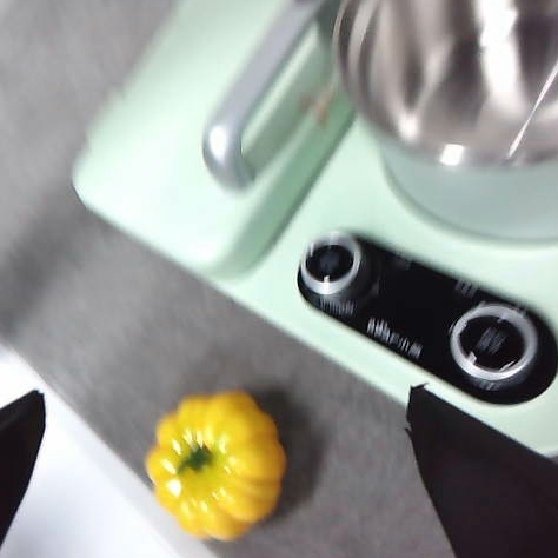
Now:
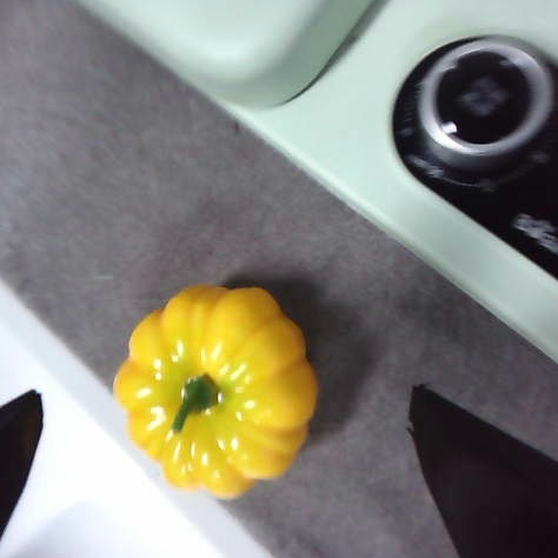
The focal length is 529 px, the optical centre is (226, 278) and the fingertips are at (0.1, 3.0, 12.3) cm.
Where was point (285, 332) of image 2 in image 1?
[256, 415]
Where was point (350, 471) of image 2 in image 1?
[319, 528]
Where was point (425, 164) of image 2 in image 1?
[318, 302]
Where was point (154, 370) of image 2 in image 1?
[172, 447]
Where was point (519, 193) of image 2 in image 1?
[370, 309]
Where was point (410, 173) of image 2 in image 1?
[313, 310]
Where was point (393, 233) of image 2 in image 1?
[318, 348]
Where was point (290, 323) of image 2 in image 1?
[261, 411]
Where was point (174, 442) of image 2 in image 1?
[184, 497]
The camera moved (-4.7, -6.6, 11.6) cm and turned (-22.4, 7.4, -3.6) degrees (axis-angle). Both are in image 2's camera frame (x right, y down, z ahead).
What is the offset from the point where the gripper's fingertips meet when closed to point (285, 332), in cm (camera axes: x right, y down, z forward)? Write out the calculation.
In image 1: (256, 415)
Lens distortion: small
Corrected for the turn = (256, 415) rotated by (22.4, -7.4, 3.6) degrees = (185, 204)
Shift in y = 204 - 332 = -128 px
Pixels from centre = 204 - 278 = -74 px
Depth = (focal length × move down - pixels from centre × move ahead) / shift = (529 × (-6.6) - (-74) × 11.6) / (-128) = (-3491.4 - (-858.4)) / (-128) = -2633 / (-128) = 20.6 cm
Right of the camera = (x - centre x) × depth / focal length = (285 - 226) × 20.6 / 529 = 2.3 cm
Down from the camera = (y - centre y) × depth / focal length = (332 - 278) × 20.6 / 529 = 2.1 cm
Offset = (right, down, depth) - fingertips = (2.3, 2.1, 20.6) - (0.1, 3.0, 12.3) = (2.2, -0.9, 8.3) cm
Between the fingers? no
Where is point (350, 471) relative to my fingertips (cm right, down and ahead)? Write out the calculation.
In image 1: (319, 528)
Lens distortion: small
Corrected for the turn = (319, 528) rotated by (22.4, -7.4, 3.6) degrees = (235, 306)
Shift in y = 306 - 471 = -165 px
Pixels from centre = 306 - 278 = 28 px
Depth = (focal length × move down - pixels from centre × move ahead) / shift = (529 × (-6.6) - 28 × 11.6) / (-165) = (-3491.4 - 324.8) / (-165) = -3816.2 / (-165) = 23.1 cm
Right of the camera = (x - centre x) × depth / focal length = (350 - 226) × 23.1 / 529 = 5.4 cm
Down from the camera = (y - centre y) × depth / focal length = (471 - 278) × 23.1 / 529 = 8.4 cm
Offset = (right, down, depth) - fingertips = (5.4, 8.4, 23.1) - (0.1, 3.0, 12.3) = (5.3, 5.4, 10.8) cm
Between the fingers? no
